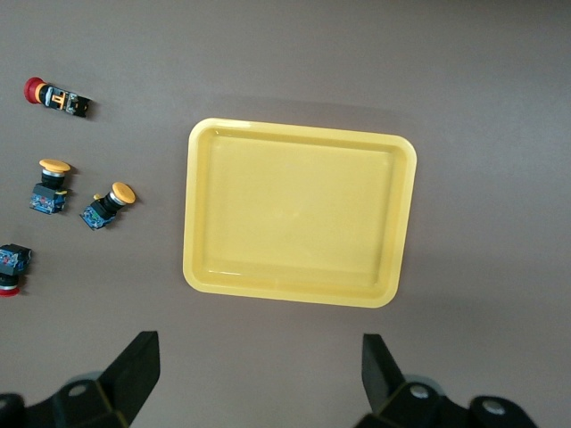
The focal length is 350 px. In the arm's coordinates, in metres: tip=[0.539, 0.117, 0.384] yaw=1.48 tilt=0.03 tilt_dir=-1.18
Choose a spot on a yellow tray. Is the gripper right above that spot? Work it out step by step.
Yellow tray: pixel (298, 209)
Where the gripper would land: (285, 221)
Error right in the picture: about 0.020 m
Error up in the picture: about 0.018 m
Picture right, in the arm's axes = (cos(yaw), sin(yaw)) = (cos(1.48), sin(1.48)) = (0.091, 0.996)
Picture up, in the arm's axes = (-sin(yaw), cos(yaw)) = (-0.996, 0.091)
Move = error right * picture right + error up * picture up = 0.020 * (0.091, 0.996) + 0.018 * (-0.996, 0.091) = (-0.016, 0.022) m
New position = tip + move = (0.539, 0.117) + (-0.016, 0.022) = (0.523, 0.139) m
Distance to move = sqrt((-0.016)^2 + 0.022^2) = 0.027 m
Lined up (within 0.02 m)? 0.027 >= 0.02, so no
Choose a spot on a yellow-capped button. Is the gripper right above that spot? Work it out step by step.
Yellow-capped button: pixel (123, 192)
Where the gripper would land: (285, 221)
Error right in the picture: about -0.245 m
Error up in the picture: about 0.051 m
Picture right, in the arm's axes = (cos(yaw), sin(yaw)) = (cos(1.48), sin(1.48)) = (0.091, 0.996)
Picture up, in the arm's axes = (-sin(yaw), cos(yaw)) = (-0.996, 0.091)
Move = error right * picture right + error up * picture up = -0.245 * (0.091, 0.996) + 0.051 * (-0.996, 0.091) = (-0.073, -0.239) m
New position = tip + move = (0.539, 0.117) + (-0.073, -0.239) = (0.466, -0.122) m
Distance to move = sqrt((-0.073)^2 + (-0.239)^2) = 0.250 m
Lined up (within 0.02 m)? 0.250 >= 0.02, so no
